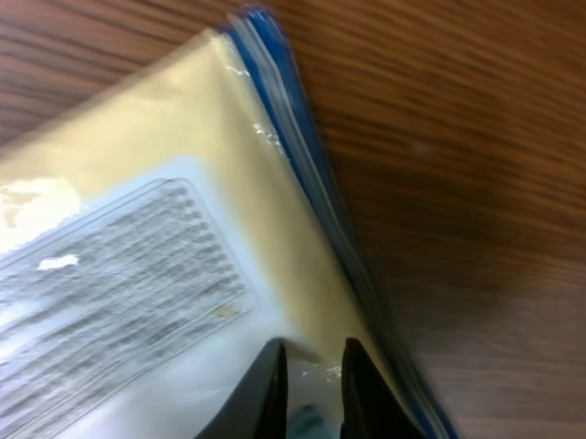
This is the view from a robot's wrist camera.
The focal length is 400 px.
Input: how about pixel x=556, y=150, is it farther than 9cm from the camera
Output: Yes.
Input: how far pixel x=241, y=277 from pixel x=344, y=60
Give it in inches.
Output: 2.5in.
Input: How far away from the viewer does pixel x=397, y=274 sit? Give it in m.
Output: 0.120m.
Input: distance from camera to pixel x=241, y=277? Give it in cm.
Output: 10.6cm.
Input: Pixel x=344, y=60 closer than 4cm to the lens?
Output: No.
